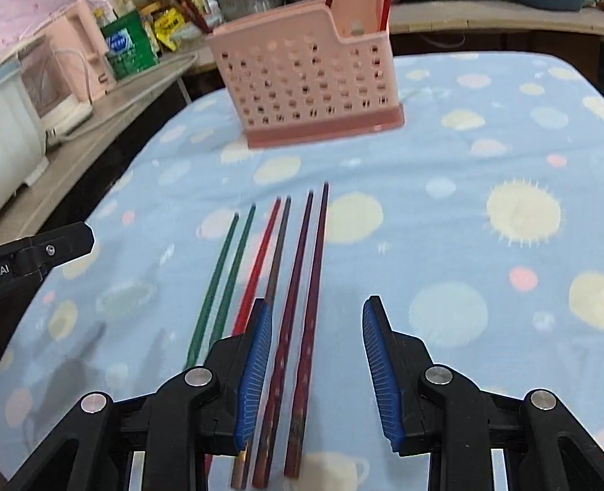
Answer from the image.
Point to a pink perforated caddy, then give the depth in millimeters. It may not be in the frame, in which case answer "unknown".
308,79, 328 mm

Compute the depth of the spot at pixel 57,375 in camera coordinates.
253 mm

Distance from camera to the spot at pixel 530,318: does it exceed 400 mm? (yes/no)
No

